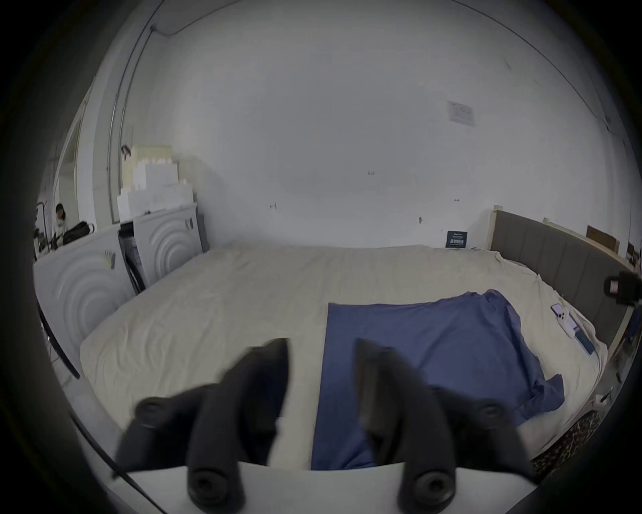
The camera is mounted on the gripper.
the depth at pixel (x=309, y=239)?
That's 127.9 centimeters.
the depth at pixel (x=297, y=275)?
That's 80.0 centimeters.
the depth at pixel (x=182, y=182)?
That's 108.1 centimeters.
